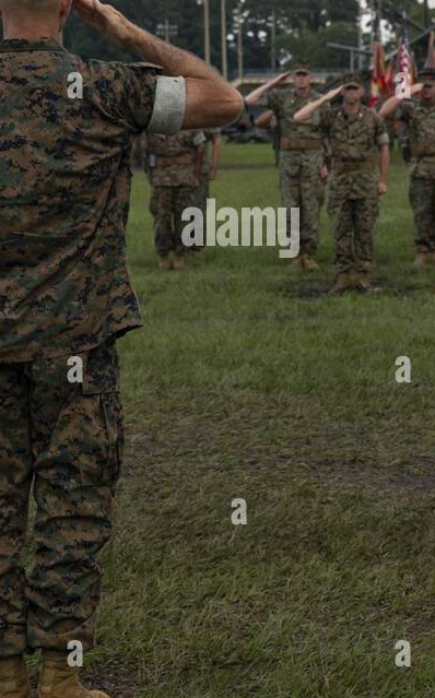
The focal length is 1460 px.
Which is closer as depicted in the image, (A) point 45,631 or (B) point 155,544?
(A) point 45,631

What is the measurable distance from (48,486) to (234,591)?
1.48 m

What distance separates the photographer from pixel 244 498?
684cm

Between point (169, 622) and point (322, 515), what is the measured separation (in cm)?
149

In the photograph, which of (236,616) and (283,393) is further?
(283,393)

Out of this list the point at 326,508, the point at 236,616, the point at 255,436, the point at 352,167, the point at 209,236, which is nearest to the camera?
the point at 236,616

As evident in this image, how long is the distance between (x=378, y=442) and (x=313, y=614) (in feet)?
9.25

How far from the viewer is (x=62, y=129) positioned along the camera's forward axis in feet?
13.5

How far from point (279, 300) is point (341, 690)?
8.80 meters

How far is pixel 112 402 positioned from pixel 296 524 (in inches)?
91.1

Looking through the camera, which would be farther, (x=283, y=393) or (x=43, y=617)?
(x=283, y=393)

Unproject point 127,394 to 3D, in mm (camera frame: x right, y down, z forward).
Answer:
(-573, 290, 9324)

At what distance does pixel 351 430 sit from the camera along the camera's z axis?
829 centimetres

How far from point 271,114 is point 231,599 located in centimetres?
1115

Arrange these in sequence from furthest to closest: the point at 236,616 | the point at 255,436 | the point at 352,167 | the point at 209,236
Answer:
the point at 209,236 > the point at 352,167 > the point at 255,436 > the point at 236,616

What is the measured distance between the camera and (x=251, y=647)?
194 inches

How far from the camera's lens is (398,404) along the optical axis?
889 centimetres

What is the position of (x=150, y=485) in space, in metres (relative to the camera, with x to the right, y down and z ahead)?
(-0.33, 0.66, 7.12)

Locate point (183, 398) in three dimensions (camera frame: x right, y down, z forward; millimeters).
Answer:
(-216, 308, 9217)

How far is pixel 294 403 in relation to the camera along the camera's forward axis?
9.00m

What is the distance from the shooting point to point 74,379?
13.7ft

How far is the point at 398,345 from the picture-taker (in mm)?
10819

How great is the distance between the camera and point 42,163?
4.11 meters
